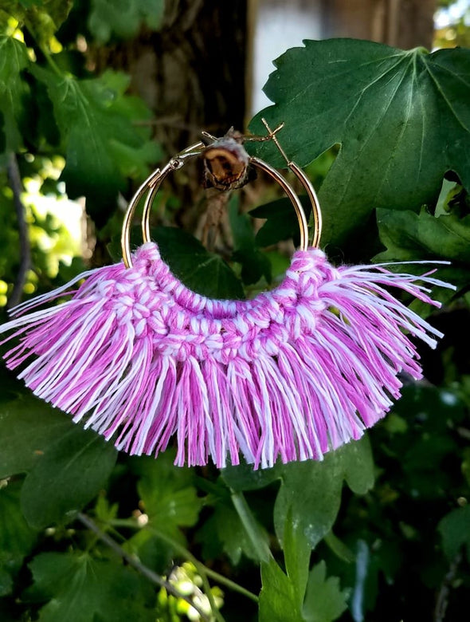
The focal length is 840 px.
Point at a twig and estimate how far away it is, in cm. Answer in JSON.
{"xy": [22, 230], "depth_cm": 26.5}
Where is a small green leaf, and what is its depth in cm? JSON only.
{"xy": [97, 136], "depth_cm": 22.8}
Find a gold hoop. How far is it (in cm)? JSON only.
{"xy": [255, 162], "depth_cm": 18.6}
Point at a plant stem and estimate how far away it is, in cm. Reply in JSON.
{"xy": [191, 558], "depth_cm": 23.0}
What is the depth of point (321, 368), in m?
0.18
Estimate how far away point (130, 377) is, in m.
0.18
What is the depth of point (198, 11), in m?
0.32
